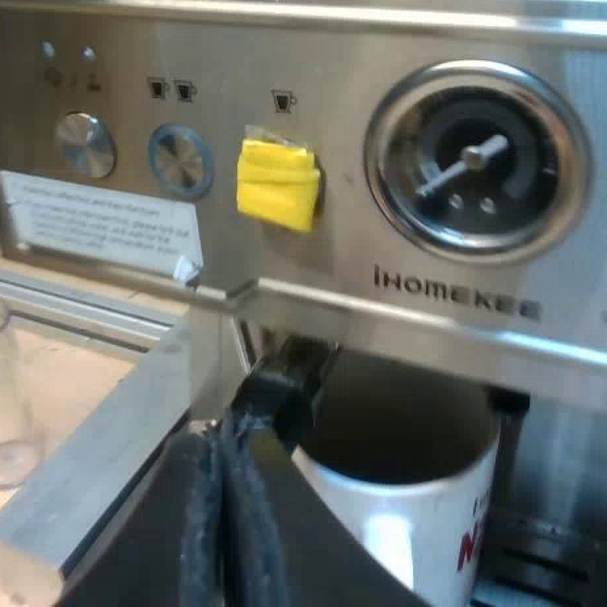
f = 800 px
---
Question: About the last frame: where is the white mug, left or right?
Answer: right

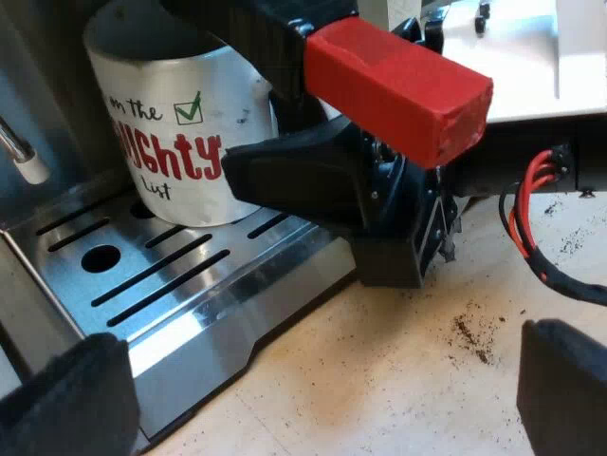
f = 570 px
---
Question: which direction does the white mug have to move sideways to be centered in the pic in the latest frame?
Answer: right

